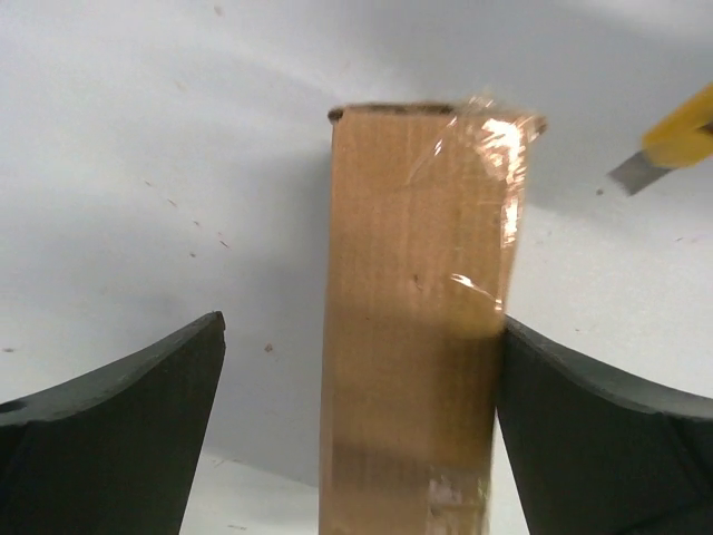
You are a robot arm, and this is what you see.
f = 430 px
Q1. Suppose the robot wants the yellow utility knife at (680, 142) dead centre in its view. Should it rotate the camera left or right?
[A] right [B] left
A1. [A]

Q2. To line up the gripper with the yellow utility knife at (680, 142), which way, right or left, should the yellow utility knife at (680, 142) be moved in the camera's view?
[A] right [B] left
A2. [B]

